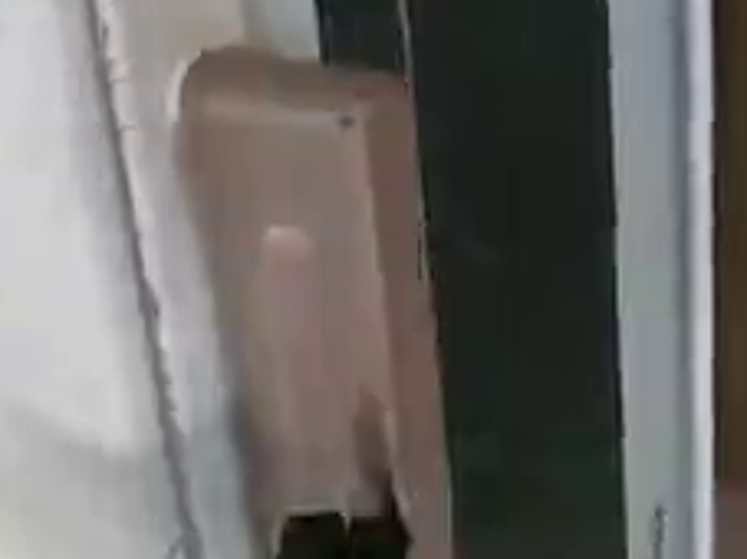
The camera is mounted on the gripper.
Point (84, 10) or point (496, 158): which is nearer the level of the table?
The one that's lower is point (496, 158).

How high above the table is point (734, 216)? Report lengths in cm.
Measured up from the table, point (734, 216) is at 0.0 cm.

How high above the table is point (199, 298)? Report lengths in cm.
Measured up from the table, point (199, 298) is at 18.9 cm.

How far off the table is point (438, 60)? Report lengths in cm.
Measured up from the table, point (438, 60) is at 12.3 cm.

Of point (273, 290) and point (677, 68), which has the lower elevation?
Of point (273, 290) and point (677, 68), point (677, 68) is lower.

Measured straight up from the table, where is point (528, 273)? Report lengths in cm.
Point (528, 273) is 9.9 cm above the table.

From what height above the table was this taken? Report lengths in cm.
The lens's height over the table is 28.2 cm.

